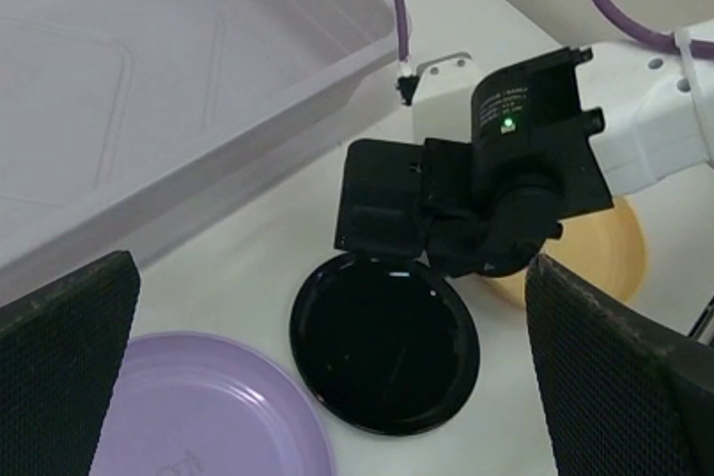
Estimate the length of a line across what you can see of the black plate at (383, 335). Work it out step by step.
Real size ≈ 14.6 cm
Edge pixels: (291, 335), (479, 358)
Size in pixels = √((479 - 291)² + (358 - 335)²) = 189 px
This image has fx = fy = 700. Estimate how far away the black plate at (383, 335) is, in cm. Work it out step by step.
Depth = focal length · real size / size in pixels = 700 · 14.6 / 189 = 54.1 cm
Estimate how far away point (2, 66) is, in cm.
58.7
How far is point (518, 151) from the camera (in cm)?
33.5
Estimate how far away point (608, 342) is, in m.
0.10
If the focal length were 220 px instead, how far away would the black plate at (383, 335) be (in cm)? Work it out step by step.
Depth = focal length · real size / size in pixels = 220 · 14.6 / 189 = 17.0 cm
